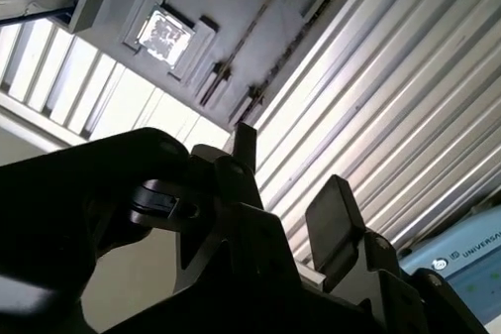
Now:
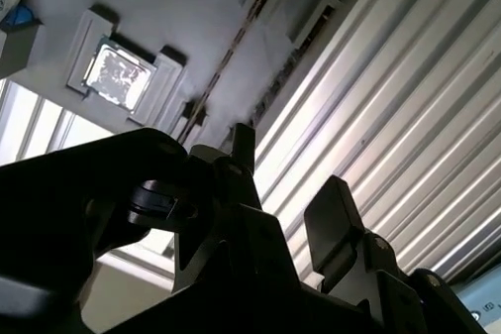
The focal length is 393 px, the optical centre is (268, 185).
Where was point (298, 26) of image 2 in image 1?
[308, 4]
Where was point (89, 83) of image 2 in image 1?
[141, 41]
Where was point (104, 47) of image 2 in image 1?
[156, 12]
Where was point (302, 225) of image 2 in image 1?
[302, 176]
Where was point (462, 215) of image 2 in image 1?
[437, 176]
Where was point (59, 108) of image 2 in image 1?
[113, 61]
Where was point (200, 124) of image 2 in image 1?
[226, 80]
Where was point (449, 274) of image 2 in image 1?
[428, 227]
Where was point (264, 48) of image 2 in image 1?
[281, 21]
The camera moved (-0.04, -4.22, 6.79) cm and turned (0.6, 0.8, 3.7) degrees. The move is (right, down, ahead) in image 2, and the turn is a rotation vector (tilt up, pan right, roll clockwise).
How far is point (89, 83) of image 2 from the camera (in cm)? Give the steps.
Match in image 1: (141, 41)
Lens distortion: small
Without the rotation = (141, 41) rotated by (-0.6, -0.8, -3.7) degrees = (126, 54)
Parallax in x = 126 − 89 = 37 px
Pixels from centre = 126 − 268 = -142 px
Depth = (focal length × move right − pixels from centre × move ahead) / parallax = (393 × (-0.04) − (-142) × 6.79) / 37 = (-15.72 − (-964.18)) / 37 = 948.46 / 37 = 25.6 cm
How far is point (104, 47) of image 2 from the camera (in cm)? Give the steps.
Match in image 1: (156, 12)
Lens distortion: small
Without the rotation = (156, 12) rotated by (-0.6, -0.8, -3.7) degrees = (140, 24)
Parallax in x = 140 − 104 = 36 px
Pixels from centre = 140 − 268 = -128 px
Depth = (focal length × move right − pixels from centre × move ahead) / parallax = (393 × (-0.04) − (-128) × 6.79) / 36 = (-15.72 − (-869.12)) / 36 = 853.4 / 36 = 23.7 cm
